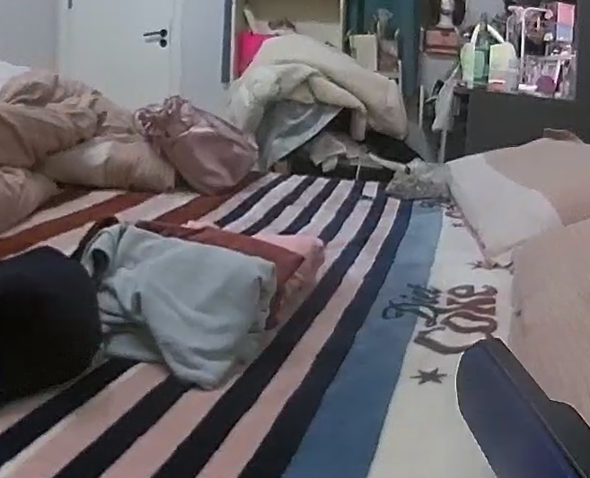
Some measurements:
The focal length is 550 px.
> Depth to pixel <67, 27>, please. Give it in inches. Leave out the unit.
135
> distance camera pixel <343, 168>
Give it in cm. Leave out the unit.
207
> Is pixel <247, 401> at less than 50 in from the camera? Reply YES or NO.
YES
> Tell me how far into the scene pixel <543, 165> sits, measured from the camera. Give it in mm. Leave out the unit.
1191
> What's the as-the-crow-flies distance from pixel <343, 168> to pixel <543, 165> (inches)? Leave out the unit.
38
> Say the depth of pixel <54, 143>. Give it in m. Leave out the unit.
1.11
